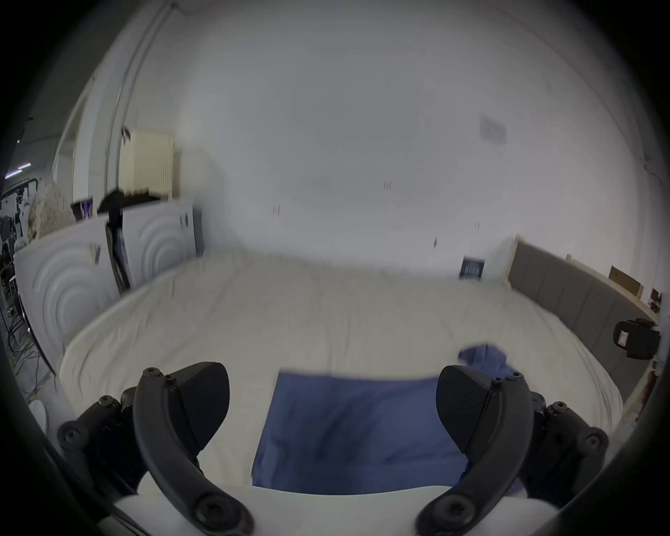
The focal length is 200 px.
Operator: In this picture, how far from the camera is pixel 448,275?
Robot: 114.4 centimeters.
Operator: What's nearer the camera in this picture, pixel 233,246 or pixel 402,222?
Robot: Pixel 402,222.
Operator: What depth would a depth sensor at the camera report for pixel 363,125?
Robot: 90.8 centimeters.
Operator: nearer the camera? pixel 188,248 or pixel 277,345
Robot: Pixel 277,345.
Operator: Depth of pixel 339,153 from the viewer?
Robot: 98.6 centimeters.
